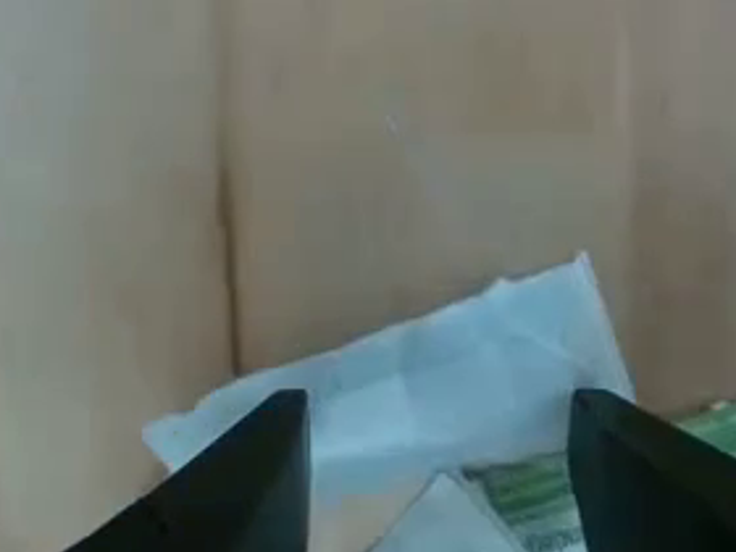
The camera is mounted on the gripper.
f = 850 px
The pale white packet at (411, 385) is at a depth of 4.3 in.
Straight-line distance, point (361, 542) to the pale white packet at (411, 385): 1.0 in.
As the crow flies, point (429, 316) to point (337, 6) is 1.5 in.
